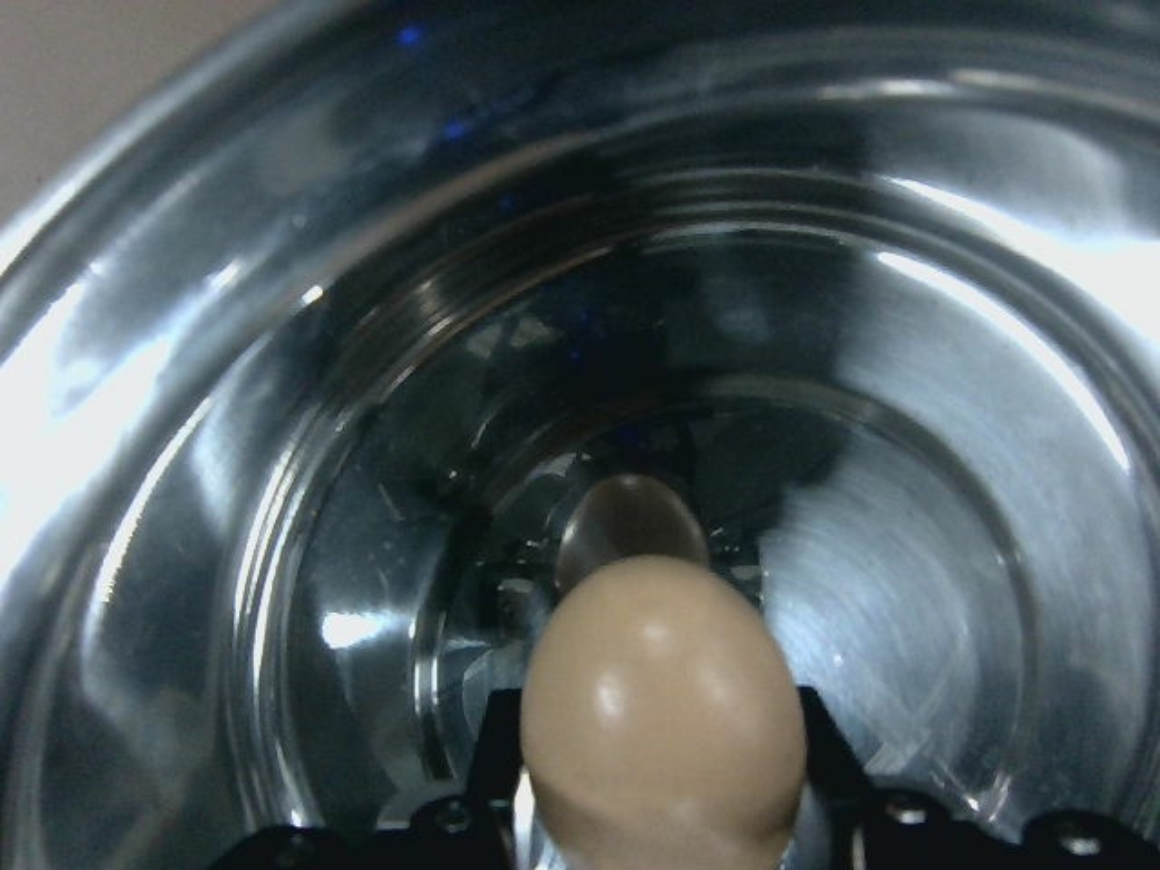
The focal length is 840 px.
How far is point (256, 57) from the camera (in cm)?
12.1
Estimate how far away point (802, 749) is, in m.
0.130
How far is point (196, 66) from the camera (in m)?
0.119
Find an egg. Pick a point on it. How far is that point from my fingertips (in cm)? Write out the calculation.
Where the fingertips would meet: pixel (649, 738), depth ≈ 16.0 cm
Egg: pixel (662, 729), depth ≈ 12.2 cm
Forward = object depth − fingertip depth = 12.2 − 16.0 = -3.8 cm
Right of the fingertips ≈ -0.1 cm
Down from the fingertips ≈ -1.5 cm
Straight-line distance = √(forward² + right² + down²) = √((-3.8)² + (-0.1)² + (-1.5)²) = 4.1 cm
